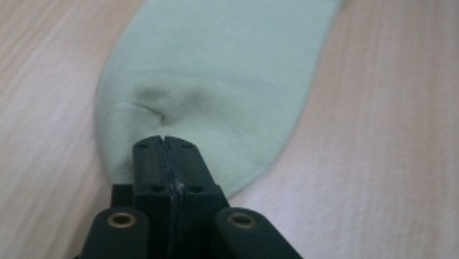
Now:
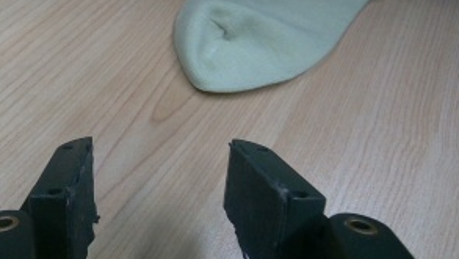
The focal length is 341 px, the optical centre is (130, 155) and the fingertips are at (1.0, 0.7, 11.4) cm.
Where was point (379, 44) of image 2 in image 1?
[358, 72]
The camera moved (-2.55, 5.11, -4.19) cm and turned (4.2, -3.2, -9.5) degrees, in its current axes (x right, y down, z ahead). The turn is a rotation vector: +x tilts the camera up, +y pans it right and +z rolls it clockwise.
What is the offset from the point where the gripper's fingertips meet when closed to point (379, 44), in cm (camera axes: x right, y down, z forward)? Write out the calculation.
In image 1: (358, 72)
Lens distortion: small
With the camera's turn undone = (358, 72) rotated by (-4.2, 3.2, 9.5) degrees = (393, 136)
Shift in y = 136 − 44 = 92 px
Pixels from centre = 136 − 155 = -19 px
Depth = (focal length × move down − pixels from centre × move ahead) ÷ shift = (341 × 5.11 − (-19) × (-4.19)) ÷ 92 = (1742.51 − 79.61) ÷ 92 = 1662.9 ÷ 92 = 18.1 cm
Right of the camera ≈ 13.4 cm
Down from the camera ≈ -5.9 cm
Offset = (right, down, depth) − fingertips = (13.4, -5.9, 18.1) − (1.0, 0.7, 11.4) = (12.4, -6.6, 6.7) cm
Between the fingers? no
